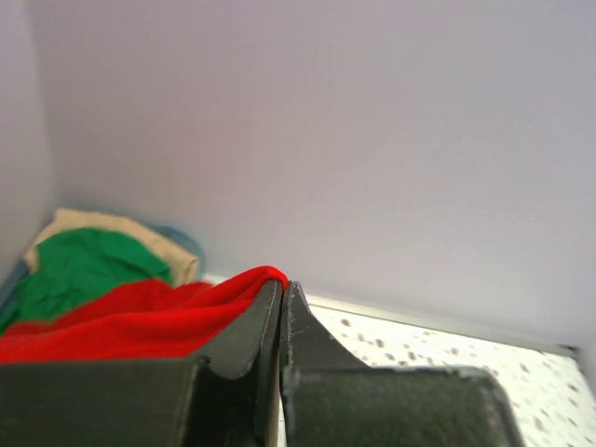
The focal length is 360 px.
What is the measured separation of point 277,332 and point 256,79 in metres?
0.40

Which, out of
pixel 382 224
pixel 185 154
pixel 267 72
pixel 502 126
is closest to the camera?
pixel 267 72

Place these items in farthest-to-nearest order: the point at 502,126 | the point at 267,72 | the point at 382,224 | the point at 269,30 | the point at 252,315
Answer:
the point at 382,224 → the point at 502,126 → the point at 267,72 → the point at 269,30 → the point at 252,315

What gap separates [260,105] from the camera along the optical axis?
0.46 meters

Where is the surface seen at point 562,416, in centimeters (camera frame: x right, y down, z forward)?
(53.3, 39.1, 73.9)

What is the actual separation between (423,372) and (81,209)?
2.254 ft

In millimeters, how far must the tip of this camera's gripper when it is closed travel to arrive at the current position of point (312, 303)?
598

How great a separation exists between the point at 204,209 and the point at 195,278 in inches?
4.45

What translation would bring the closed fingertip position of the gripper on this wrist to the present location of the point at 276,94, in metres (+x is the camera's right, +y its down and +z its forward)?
(-0.026, -0.188, 0.300)

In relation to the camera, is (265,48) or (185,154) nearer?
(265,48)

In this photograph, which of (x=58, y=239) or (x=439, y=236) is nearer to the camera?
(x=58, y=239)

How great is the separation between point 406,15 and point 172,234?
0.48 metres

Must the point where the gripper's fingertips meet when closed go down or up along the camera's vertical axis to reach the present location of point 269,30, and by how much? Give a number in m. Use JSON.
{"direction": "up", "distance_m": 0.239}

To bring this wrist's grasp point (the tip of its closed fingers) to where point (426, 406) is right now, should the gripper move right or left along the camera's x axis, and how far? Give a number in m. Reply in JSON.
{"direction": "right", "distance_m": 0.019}

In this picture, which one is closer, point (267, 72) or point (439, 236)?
point (267, 72)

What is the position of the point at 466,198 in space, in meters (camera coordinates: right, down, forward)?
(0.250, -0.043, 0.558)

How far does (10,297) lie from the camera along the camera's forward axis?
48.6 centimetres

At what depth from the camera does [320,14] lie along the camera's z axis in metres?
0.38

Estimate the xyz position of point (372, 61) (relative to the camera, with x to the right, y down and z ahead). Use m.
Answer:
(0.078, -0.189, 0.415)

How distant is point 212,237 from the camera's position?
641 mm

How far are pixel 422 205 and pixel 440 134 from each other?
0.417ft

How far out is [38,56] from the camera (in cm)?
42.6

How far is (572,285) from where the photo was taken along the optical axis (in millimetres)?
709

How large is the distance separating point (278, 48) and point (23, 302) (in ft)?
1.55

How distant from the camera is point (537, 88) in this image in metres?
0.43

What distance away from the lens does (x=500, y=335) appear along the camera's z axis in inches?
32.84

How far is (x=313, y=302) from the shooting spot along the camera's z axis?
2.409 ft
